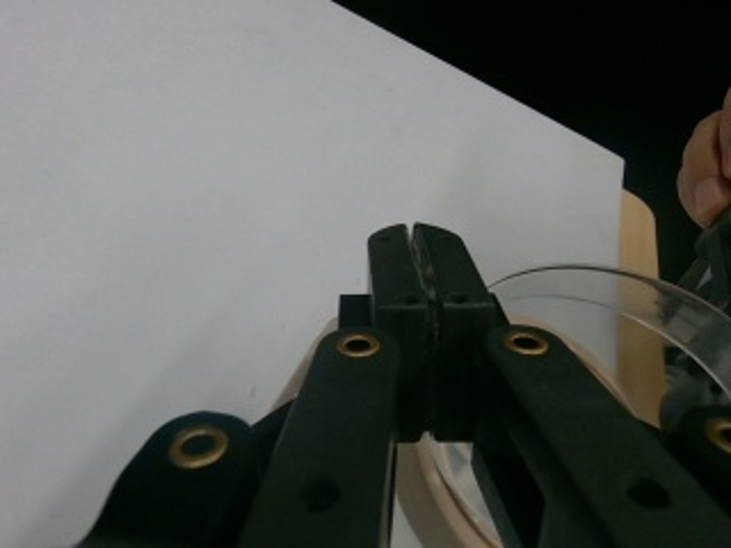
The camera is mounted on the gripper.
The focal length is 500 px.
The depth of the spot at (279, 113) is 13 inches.
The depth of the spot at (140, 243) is 9 inches.
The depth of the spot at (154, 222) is 10 inches.
